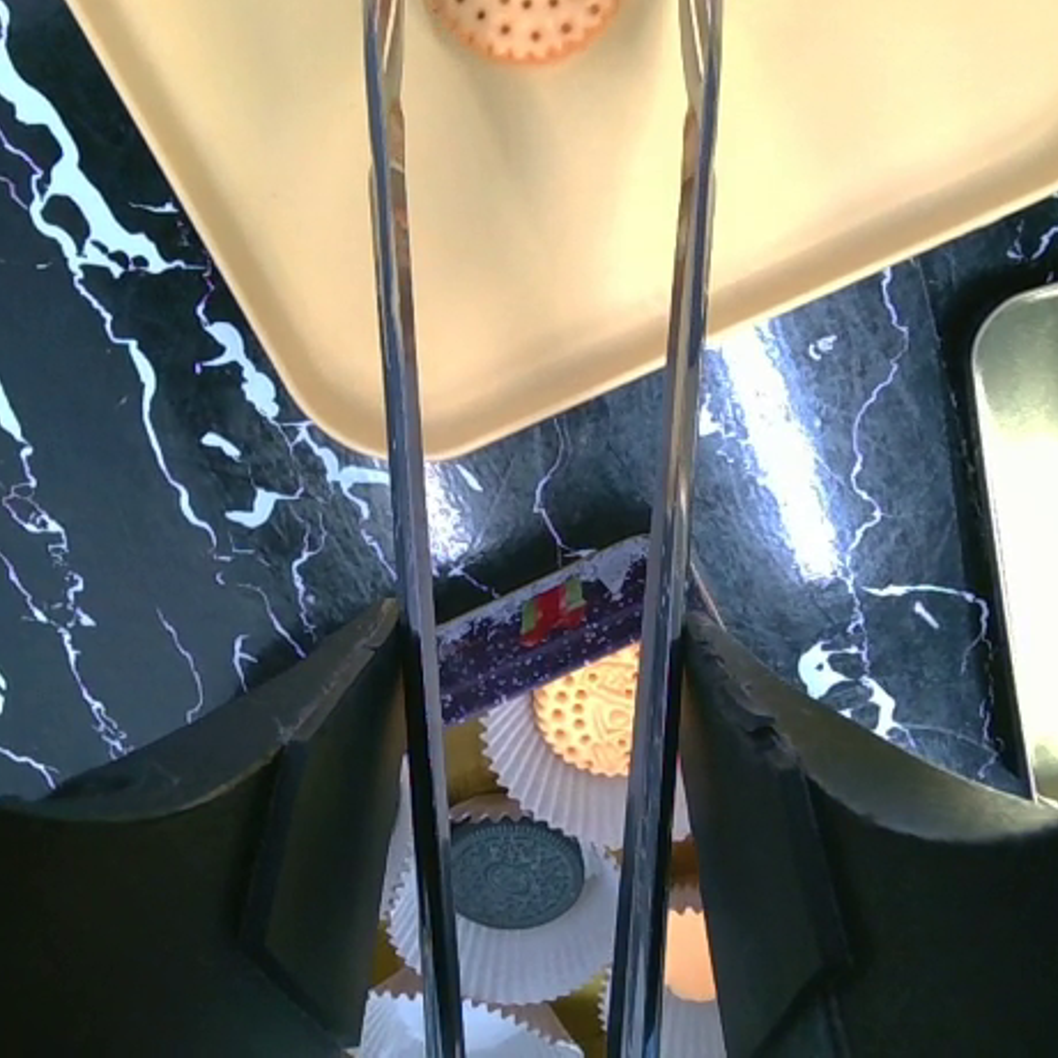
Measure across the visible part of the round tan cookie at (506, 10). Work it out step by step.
Physical size: about 4.3 cm
Edges: (428, 10), (617, 10)
Size in the image = 617 - 428 = 189 px
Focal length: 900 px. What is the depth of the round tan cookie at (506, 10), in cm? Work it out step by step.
Distance from the camera = focal length * physical size / size in the image = 900 * 4.3 / 189 = 20.5 cm
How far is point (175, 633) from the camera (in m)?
0.27
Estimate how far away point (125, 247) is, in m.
0.23
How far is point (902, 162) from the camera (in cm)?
21.8
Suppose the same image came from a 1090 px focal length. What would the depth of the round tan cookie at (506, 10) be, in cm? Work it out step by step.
Distance from the camera = focal length * physical size / size in the image = 1090 * 4.3 / 189 = 24.8 cm
